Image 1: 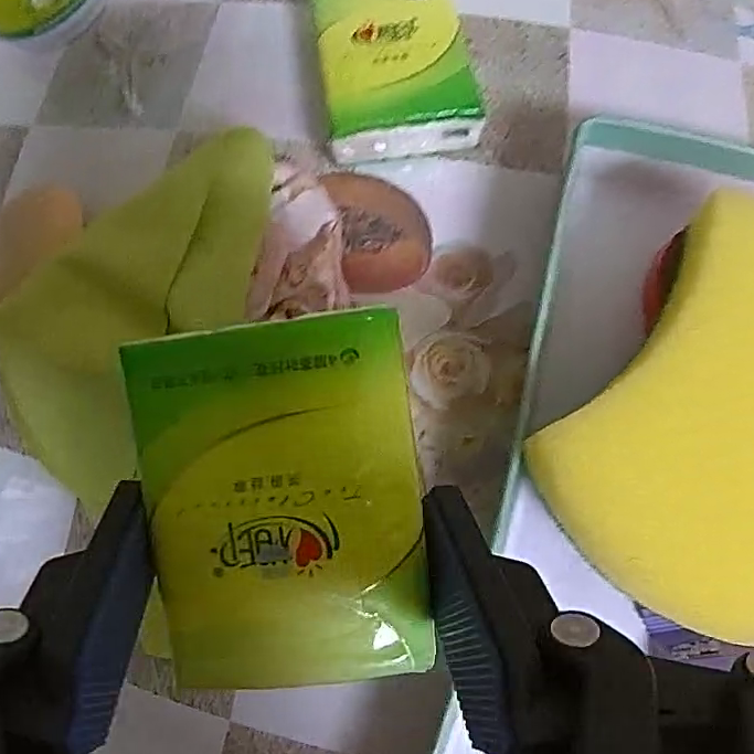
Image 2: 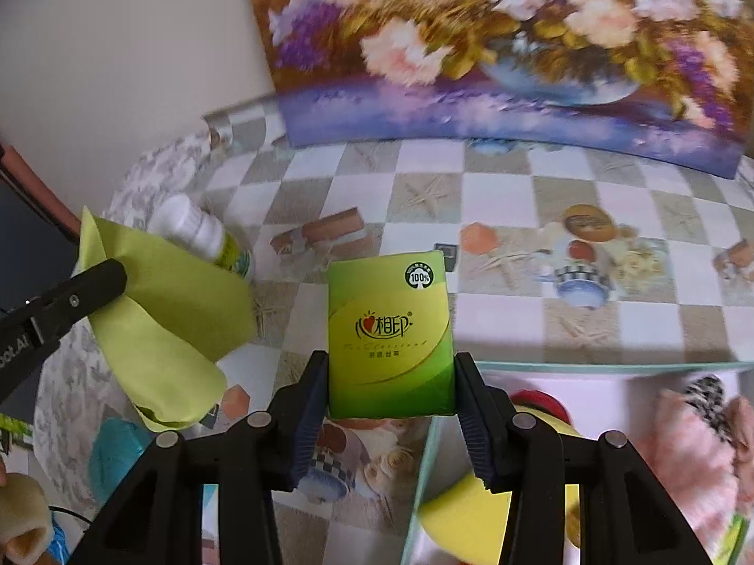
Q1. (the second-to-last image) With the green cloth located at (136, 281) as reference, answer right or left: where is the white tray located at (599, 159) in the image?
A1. Right.

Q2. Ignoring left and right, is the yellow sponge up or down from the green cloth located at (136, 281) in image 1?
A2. Down.

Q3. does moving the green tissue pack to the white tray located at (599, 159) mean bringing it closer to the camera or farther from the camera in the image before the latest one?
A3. Farther.

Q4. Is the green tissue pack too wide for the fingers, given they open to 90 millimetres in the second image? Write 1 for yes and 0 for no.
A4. 0

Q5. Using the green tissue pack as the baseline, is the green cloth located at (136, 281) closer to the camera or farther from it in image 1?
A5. Farther.

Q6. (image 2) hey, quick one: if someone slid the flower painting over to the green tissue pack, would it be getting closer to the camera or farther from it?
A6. Closer.

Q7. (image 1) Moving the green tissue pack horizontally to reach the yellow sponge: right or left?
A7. Right.

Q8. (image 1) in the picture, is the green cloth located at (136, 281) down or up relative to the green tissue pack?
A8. Up.

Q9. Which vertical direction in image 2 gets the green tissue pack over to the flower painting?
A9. Up.

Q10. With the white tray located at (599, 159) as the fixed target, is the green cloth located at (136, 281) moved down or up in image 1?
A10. Up.

